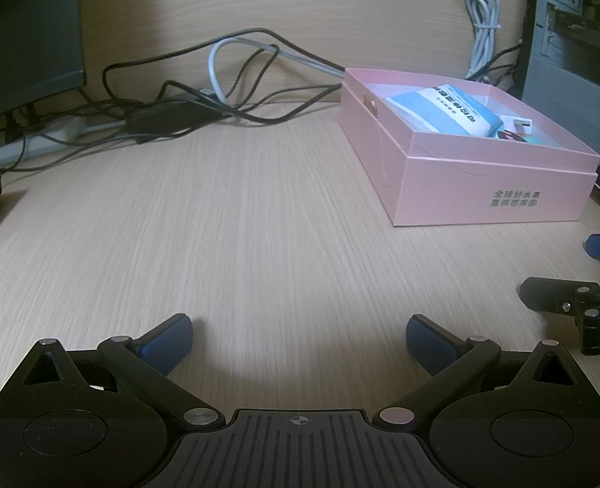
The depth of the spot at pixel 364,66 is 0.387 metres.
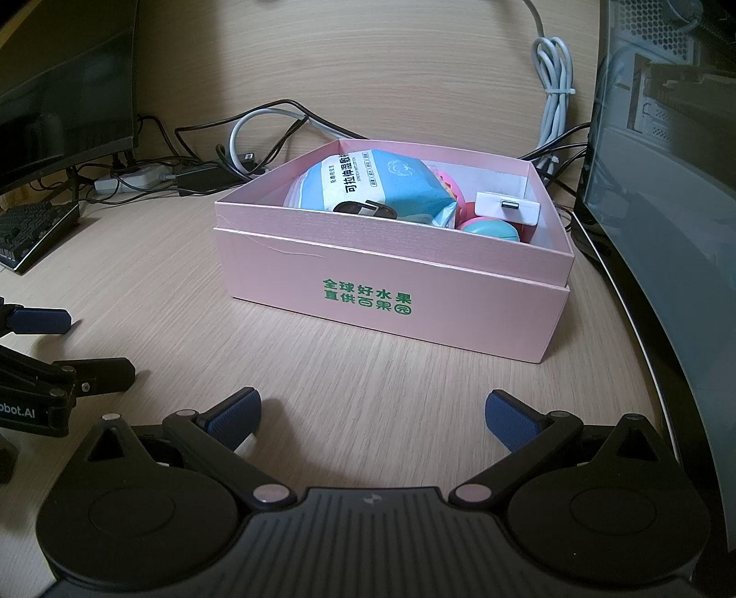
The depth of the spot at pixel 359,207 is 0.192 metres.
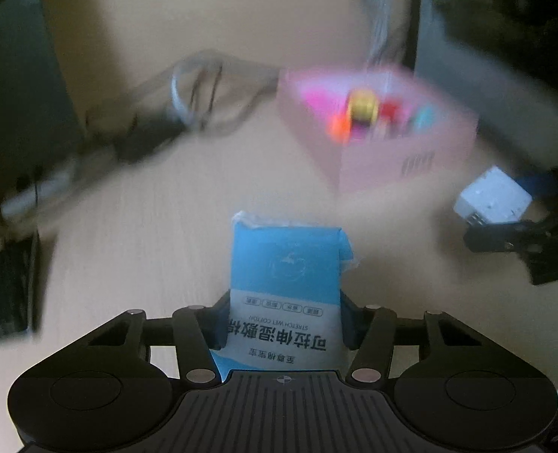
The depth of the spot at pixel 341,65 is 0.442 metres.
